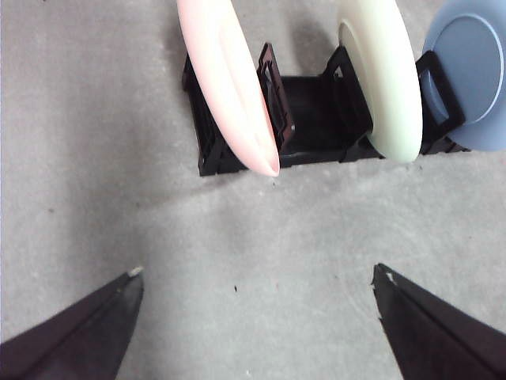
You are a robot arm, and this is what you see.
Relative to my gripper, is the blue plate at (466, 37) on the left or the right? Use a full sentence.
Answer: To center on the blue plate, the arm must translate right.
Project the fingertip-to-blue plate vector onto the approach axis: how long is it? A rough figure will do. Use a full sentence.
Answer: Moving straight along its axis, the tool tip reaches the level of the blue plate after 34cm.
